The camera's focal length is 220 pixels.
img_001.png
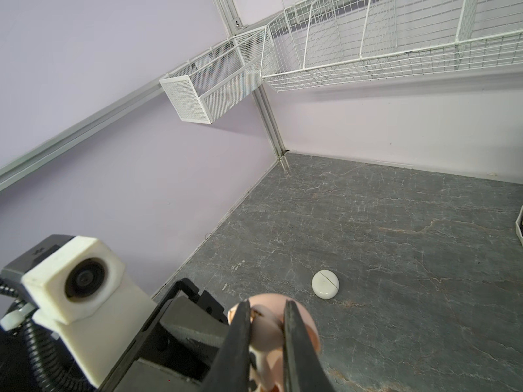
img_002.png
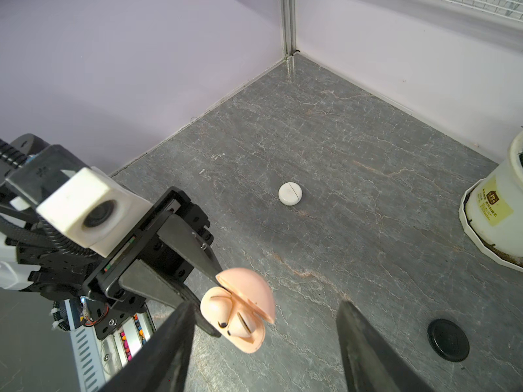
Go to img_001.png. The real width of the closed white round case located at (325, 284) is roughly 5.0 cm.
